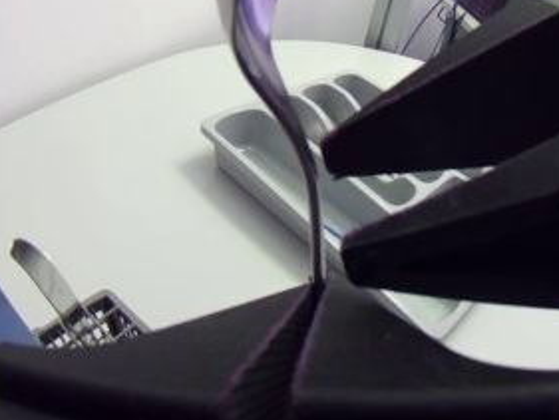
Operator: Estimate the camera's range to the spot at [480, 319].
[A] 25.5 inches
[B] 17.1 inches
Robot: B
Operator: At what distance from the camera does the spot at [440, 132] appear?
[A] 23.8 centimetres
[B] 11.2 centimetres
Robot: B
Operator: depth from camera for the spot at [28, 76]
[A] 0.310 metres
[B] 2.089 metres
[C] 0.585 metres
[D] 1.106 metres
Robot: C
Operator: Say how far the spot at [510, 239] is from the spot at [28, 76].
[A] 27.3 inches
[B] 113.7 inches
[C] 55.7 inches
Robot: A
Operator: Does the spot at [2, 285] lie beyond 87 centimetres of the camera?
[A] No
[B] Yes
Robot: A
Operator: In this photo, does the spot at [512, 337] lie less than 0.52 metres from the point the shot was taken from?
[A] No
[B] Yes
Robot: B
